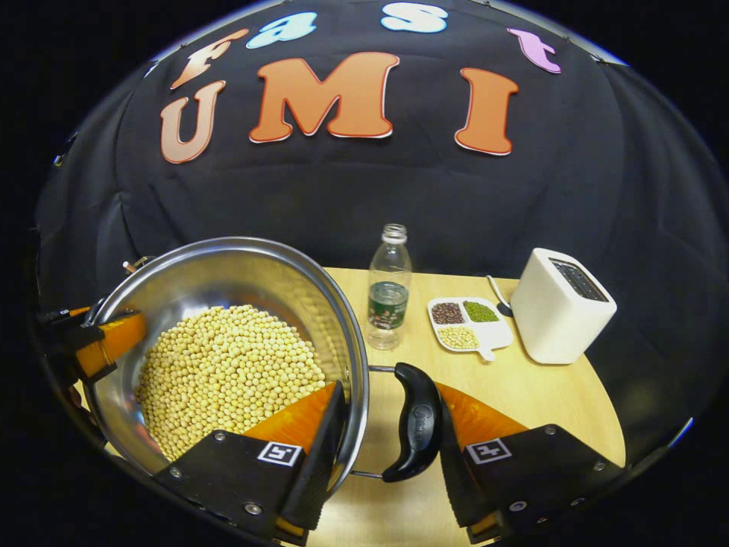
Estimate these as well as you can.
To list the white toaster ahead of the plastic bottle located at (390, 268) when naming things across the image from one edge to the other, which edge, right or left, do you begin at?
right
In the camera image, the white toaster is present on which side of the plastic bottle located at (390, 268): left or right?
right
